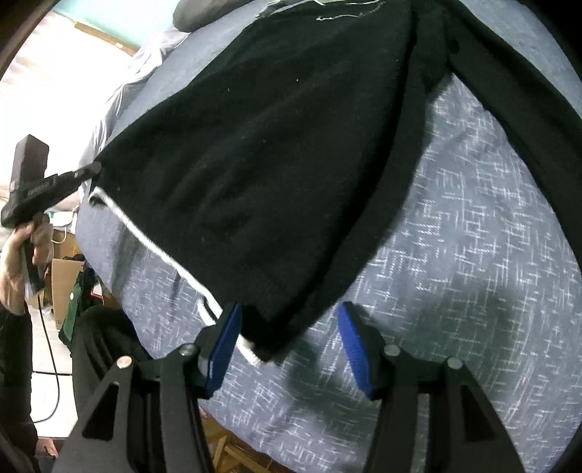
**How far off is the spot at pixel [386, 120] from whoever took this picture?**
Maybe 5.5 in.

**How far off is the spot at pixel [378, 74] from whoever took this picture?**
Maybe 5.5 in.

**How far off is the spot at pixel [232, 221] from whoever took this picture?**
Maybe 6.0 in.

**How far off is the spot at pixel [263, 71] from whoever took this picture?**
Maybe 6.6 in.

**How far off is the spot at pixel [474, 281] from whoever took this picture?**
Maybe 3.9 in.

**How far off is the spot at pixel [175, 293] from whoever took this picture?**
Maybe 8.3 in.

